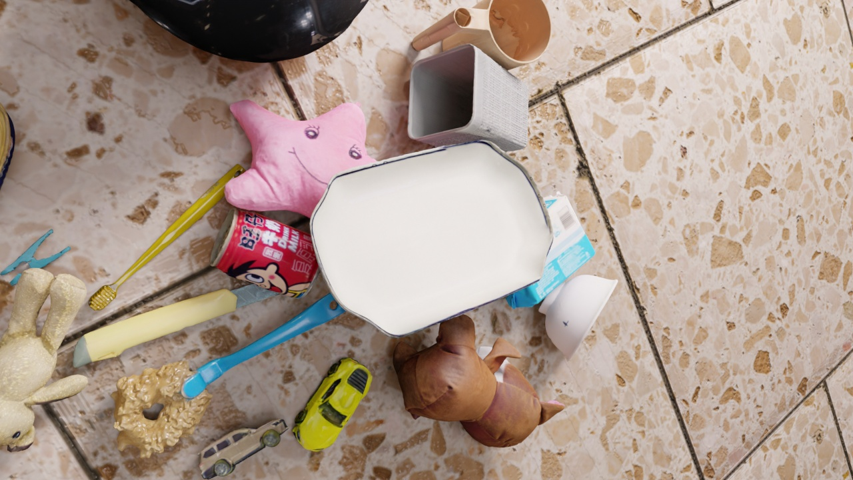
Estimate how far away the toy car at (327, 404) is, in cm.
65.3
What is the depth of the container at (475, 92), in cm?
67.3
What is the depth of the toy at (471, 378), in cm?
68.9
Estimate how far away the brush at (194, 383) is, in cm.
59.4
